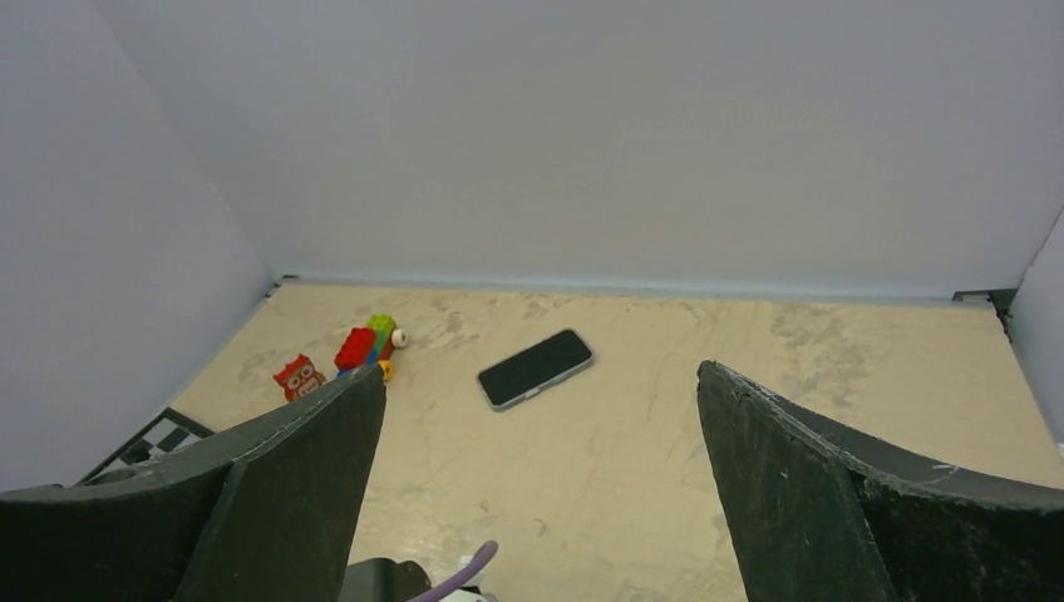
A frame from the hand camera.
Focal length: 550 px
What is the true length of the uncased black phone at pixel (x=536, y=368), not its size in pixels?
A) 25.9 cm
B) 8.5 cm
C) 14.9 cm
C
